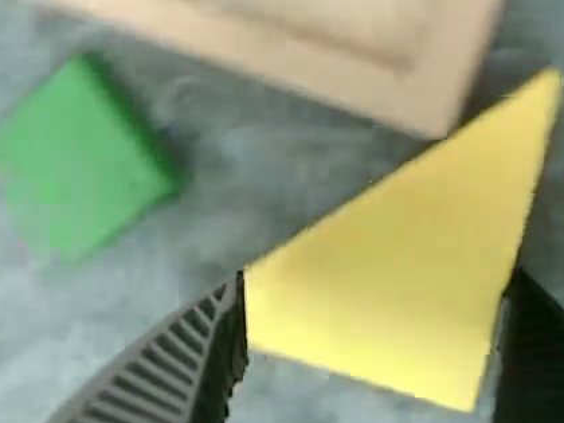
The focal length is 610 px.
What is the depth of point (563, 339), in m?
0.103
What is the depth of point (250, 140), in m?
0.152
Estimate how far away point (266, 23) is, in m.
0.133
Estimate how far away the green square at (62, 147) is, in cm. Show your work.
Physical size ≈ 4.2 cm
Edges: (25, 98), (125, 228)
Apparent size = √((125 − 25)² + (228 − 98)²) = 164 px
Distance = focal length × physical size / apparent size = 610 × 4.2 / 164 = 15.6 cm
